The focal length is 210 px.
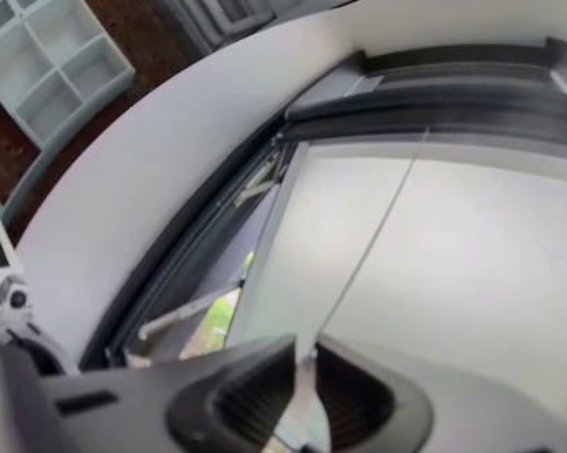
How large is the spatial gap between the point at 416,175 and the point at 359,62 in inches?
33.56

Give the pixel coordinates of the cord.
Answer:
(376, 234)

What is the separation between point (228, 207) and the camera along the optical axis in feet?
1.682

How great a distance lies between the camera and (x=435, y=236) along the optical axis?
0.341 metres

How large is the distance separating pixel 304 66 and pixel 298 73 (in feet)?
0.165

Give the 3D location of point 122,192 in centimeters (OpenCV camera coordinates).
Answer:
(-35.1, -7.5, 39.6)

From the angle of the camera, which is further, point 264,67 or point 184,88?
point 264,67

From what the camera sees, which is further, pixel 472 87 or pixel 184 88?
pixel 184 88

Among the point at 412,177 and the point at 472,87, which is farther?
the point at 412,177

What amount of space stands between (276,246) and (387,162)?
0.378 metres

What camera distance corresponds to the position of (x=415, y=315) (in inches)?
12.56

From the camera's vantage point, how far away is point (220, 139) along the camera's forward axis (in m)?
0.536

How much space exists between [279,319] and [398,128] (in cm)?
55.4

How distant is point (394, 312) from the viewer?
1.134ft

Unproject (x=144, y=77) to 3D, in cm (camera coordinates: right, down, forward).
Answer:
(-100.6, -105.9, 117.2)

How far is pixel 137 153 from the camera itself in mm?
401

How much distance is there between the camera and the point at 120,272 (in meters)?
0.414

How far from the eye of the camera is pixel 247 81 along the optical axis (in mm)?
543
